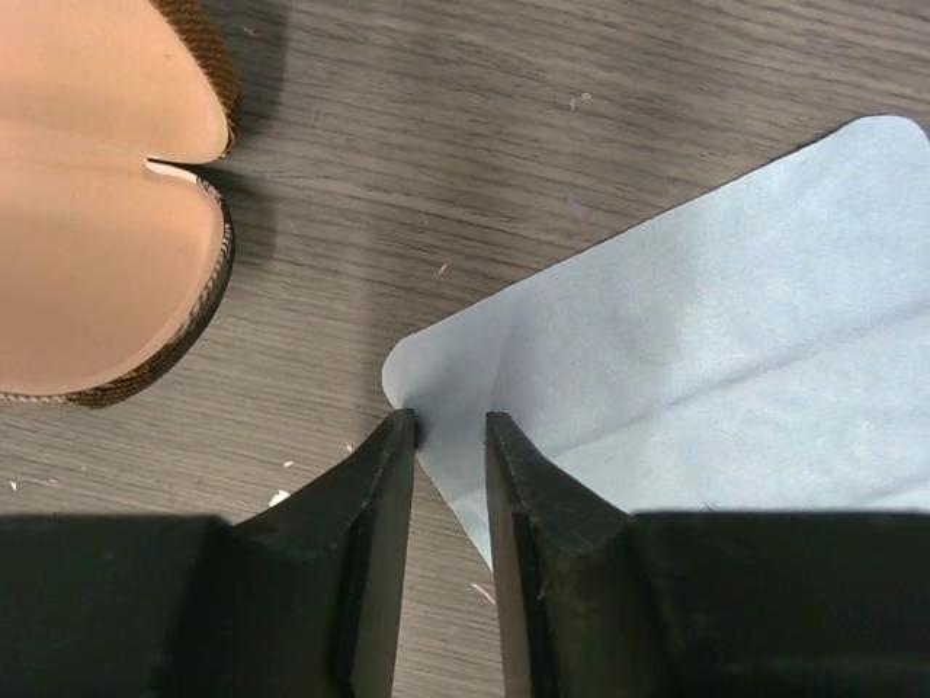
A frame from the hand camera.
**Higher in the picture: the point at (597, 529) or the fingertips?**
the fingertips

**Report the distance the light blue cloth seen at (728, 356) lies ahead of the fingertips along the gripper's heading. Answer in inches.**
about 0.3 in

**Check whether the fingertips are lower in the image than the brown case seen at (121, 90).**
yes

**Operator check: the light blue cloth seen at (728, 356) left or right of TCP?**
right

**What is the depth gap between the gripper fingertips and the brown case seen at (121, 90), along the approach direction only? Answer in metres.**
about 0.035 m

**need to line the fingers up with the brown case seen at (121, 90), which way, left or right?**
left

